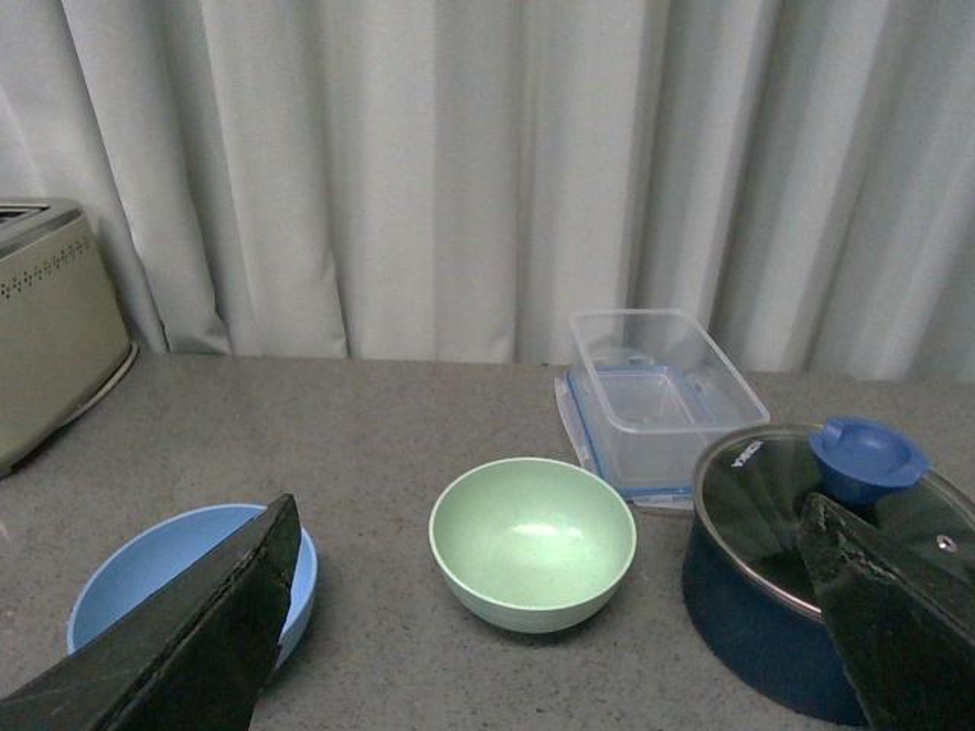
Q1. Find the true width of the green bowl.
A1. 13.5 centimetres

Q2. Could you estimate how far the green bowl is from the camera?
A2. 45.1 centimetres

